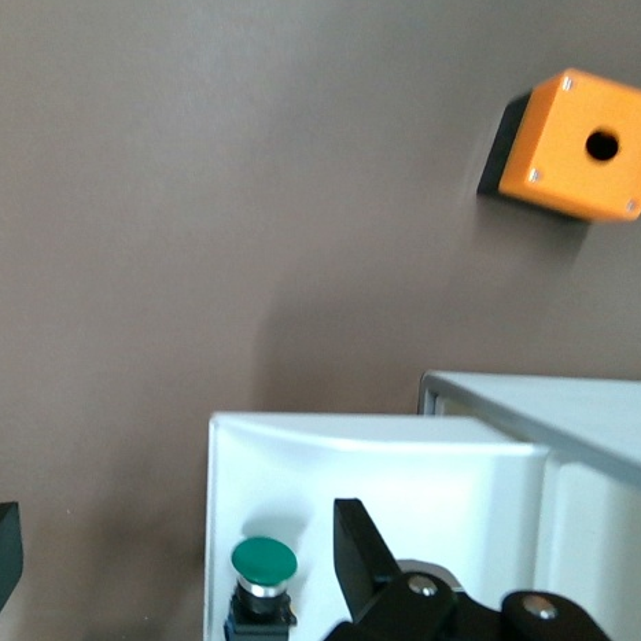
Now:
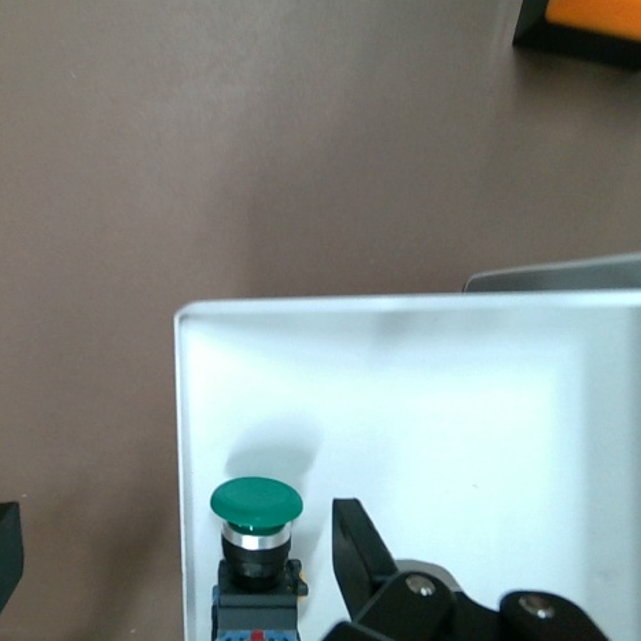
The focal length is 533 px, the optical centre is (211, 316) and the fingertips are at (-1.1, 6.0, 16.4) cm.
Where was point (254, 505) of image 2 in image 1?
[262, 566]
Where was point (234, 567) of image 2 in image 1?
[245, 604]
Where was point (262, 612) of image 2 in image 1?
[263, 637]
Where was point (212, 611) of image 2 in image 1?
[225, 629]
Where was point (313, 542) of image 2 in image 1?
[303, 582]
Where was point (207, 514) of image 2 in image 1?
[226, 562]
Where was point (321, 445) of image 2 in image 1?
[313, 517]
